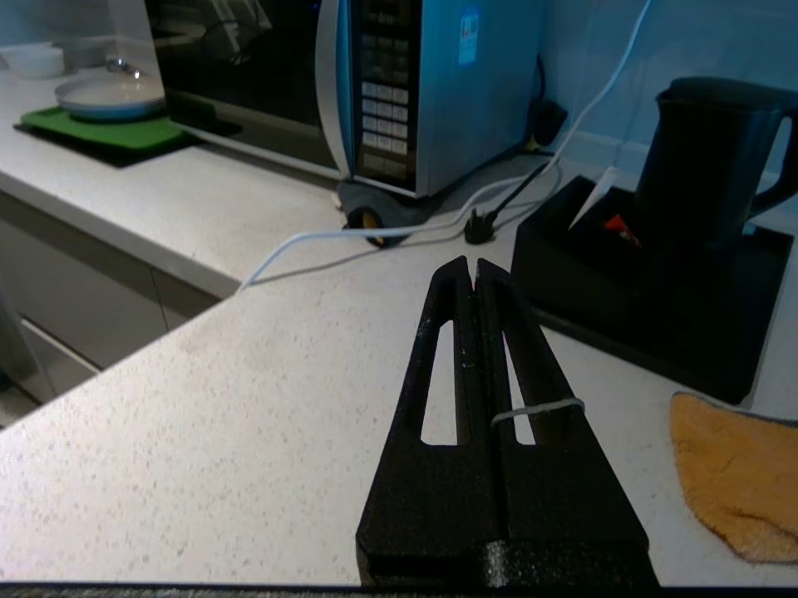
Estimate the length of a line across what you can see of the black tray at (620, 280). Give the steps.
Actual size ≈ 26.6 cm
Edges: (514, 250), (769, 322)
Apparent size = sqrt((769 - 514)^2 + (322 - 250)^2) = 265 px
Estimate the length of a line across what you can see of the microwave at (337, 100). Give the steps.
Actual size ≈ 57.3 cm
Edges: (167, 100), (531, 100)
Apparent size = 531 - 167 = 364 px
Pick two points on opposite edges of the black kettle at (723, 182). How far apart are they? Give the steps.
Actual size ≈ 18.2 cm
Edges: (711, 248), (742, 81)
Apparent size = sqrt((742 - 711)^2 + (248 - 81)^2) = 170 px
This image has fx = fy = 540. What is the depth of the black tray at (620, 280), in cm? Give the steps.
Distance = focal length * actual size / apparent size = 540 * 26.6 / 265 = 54.2 cm
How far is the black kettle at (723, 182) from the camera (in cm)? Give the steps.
Distance = focal length * actual size / apparent size = 540 * 18.2 / 170 = 57.8 cm
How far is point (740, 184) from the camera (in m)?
0.58
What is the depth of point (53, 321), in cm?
107.9
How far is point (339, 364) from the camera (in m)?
0.47
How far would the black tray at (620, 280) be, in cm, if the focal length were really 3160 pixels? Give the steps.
Distance = focal length * actual size / apparent size = 3160 * 26.6 / 265 = 317.2 cm
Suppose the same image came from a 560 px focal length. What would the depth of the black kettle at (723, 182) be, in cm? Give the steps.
Distance = focal length * actual size / apparent size = 560 * 18.2 / 170 = 60.0 cm
